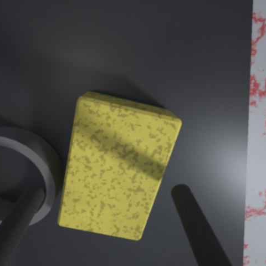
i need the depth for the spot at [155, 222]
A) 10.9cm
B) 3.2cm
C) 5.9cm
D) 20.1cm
D) 20.1cm
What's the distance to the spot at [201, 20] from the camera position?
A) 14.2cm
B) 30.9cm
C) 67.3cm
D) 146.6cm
A) 14.2cm
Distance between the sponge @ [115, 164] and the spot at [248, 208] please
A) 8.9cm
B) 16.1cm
B) 16.1cm
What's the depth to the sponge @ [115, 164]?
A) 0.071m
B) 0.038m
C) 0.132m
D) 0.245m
C) 0.132m
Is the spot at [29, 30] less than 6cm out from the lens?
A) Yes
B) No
B) No
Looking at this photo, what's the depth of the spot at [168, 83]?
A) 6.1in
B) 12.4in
A) 6.1in
